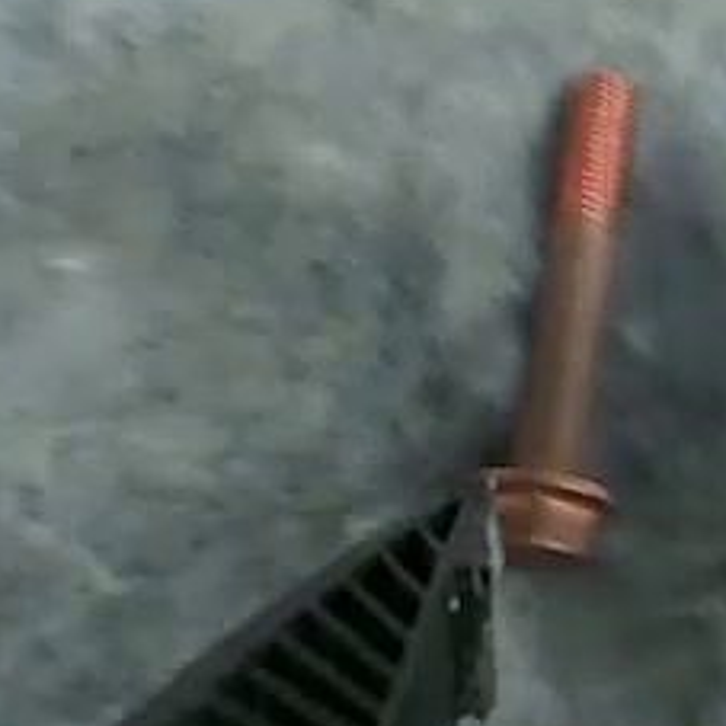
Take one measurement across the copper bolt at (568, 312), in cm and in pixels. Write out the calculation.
Real span: about 7.6 cm
Edges: (551, 557), (586, 75)
Span in pixels = sqrt((586 - 551)^2 + (557 - 75)^2) = 483 px
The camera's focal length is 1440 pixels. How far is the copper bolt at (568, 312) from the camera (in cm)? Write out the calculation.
Depth = focal length * real span / span in pixels = 1440 * 7.6 / 483 = 22.7 cm
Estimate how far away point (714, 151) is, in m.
0.226
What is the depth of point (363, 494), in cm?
20.5
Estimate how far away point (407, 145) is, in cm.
22.1
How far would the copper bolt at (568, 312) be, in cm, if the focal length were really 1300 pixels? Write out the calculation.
Depth = focal length * real span / span in pixels = 1300 * 7.6 / 483 = 20.5 cm
